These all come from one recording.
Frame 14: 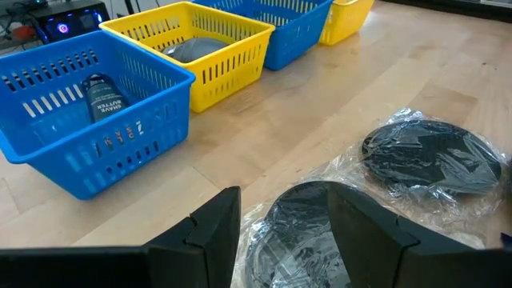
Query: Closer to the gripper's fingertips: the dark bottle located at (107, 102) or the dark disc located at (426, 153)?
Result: dark disc
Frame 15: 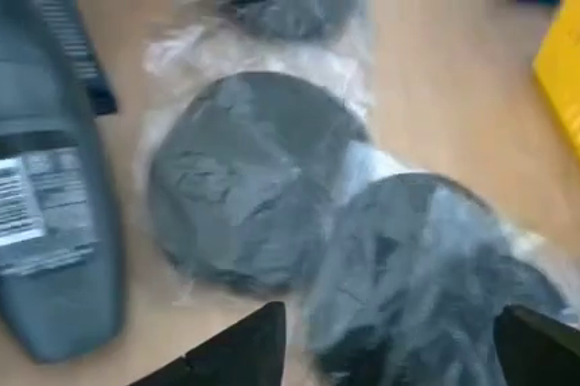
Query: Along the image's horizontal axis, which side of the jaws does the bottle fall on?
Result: left
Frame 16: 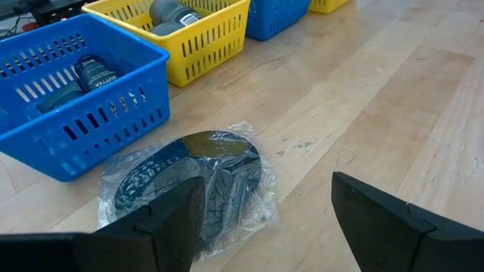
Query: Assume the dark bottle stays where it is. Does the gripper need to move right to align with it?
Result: No.
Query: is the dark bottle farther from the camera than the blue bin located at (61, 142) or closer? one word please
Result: farther
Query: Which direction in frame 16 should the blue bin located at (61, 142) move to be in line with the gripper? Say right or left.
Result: right
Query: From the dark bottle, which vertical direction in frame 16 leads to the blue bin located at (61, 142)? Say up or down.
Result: down
